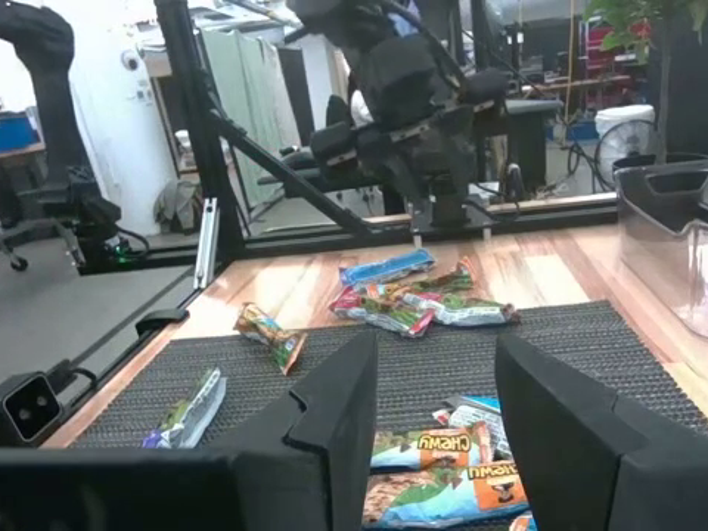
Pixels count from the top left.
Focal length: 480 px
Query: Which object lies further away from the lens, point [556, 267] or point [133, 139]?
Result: point [133, 139]
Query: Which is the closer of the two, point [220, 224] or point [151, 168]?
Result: point [220, 224]
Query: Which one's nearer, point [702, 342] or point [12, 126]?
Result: point [702, 342]
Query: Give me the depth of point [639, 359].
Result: 38.5cm
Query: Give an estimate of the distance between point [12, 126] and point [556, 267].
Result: 428.3cm
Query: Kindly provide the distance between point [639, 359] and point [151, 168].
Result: 501.6cm
